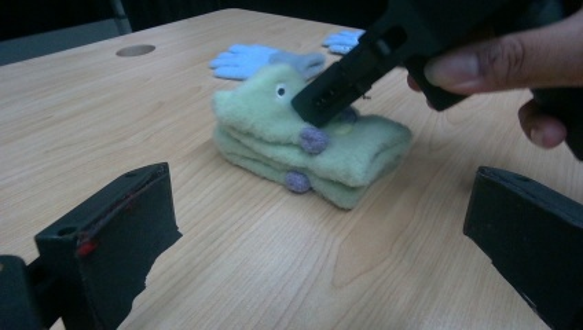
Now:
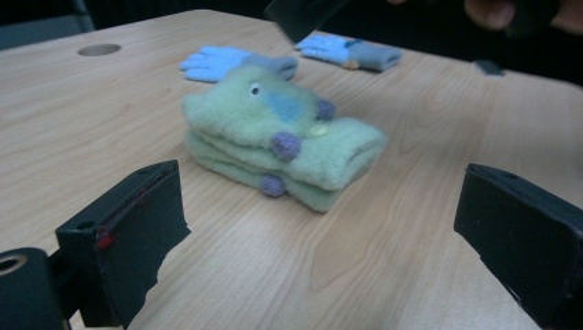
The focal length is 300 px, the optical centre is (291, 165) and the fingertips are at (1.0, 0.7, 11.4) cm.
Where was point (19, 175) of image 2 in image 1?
[65, 168]
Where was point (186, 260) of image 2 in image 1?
[212, 252]
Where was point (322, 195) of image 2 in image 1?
[347, 192]
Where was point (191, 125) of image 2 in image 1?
[221, 122]
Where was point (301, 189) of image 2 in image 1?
[326, 185]
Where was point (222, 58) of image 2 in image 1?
[250, 56]
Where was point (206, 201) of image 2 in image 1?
[233, 196]
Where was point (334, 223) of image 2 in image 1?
[359, 220]
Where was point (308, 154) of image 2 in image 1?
[333, 151]
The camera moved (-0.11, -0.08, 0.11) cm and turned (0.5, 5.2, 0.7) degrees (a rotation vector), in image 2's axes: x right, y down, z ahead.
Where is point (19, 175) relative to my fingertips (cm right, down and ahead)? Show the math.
Same point in image 1: (65, 168)
Lens distortion: small
With the camera's turn undone = (65, 168) rotated by (-0.5, -5.2, -0.7) degrees = (19, 174)
Parallax in y = 174 − 175 = -1 px, too small to triangulate
Depth ≈ 18.9 cm
Right of the camera ≈ -17.3 cm
Down from the camera ≈ 0.6 cm
Offset = (right, down, depth) − fingertips = (-17.3, 0.6, 18.9) − (1.0, 0.7, 11.4) = (-18.3, -0.1, 7.5) cm
If I closed now, would that point be between the fingertips? no
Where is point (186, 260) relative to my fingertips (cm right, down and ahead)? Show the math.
Same point in image 1: (212, 252)
Lens distortion: small
With the camera's turn undone = (212, 252) rotated by (-0.5, -5.2, -0.7) degrees = (183, 259)
Parallax in x = 183 − 186 = -3 px, too small to triangulate
Depth ≈ 14.4 cm
Right of the camera = (x − centre x) × depth / focal length = (186 − 291) × 14.4 / 300 = -5.0 cm
Down from the camera = (y − centre y) × depth / focal length = (260 − 165) × 14.4 / 300 = 4.6 cm
Offset = (right, down, depth) − fingertips = (-5.0, 4.6, 14.4) − (1.0, 0.7, 11.4) = (-6.0, 3.9, 3.0) cm
If I closed now, would that point be between the fingertips? no
